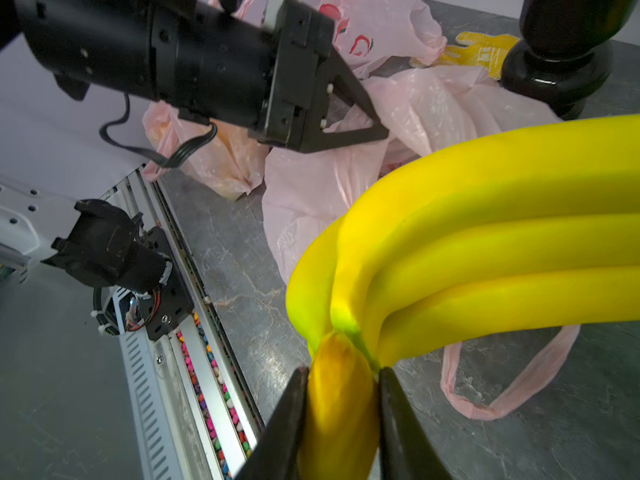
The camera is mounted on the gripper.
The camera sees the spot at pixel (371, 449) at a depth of 3.0 inches.
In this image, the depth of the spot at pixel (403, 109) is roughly 7.5 inches.
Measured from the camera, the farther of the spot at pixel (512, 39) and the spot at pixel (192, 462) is the spot at pixel (512, 39).
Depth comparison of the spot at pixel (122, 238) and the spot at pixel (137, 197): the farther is the spot at pixel (137, 197).
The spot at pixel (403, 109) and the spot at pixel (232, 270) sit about 13.0 inches from each other.
